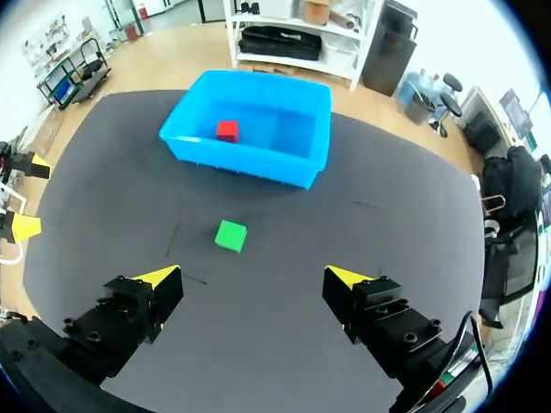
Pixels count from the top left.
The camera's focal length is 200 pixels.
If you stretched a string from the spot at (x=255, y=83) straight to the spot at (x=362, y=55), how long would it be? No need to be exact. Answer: 1500 millimeters
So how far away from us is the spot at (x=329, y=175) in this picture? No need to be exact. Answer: 295 millimeters
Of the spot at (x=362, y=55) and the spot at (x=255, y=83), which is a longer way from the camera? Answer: the spot at (x=362, y=55)
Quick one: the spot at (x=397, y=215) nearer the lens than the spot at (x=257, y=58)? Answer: yes
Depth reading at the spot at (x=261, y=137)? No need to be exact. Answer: 312 millimeters
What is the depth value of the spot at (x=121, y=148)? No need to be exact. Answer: 293 millimeters
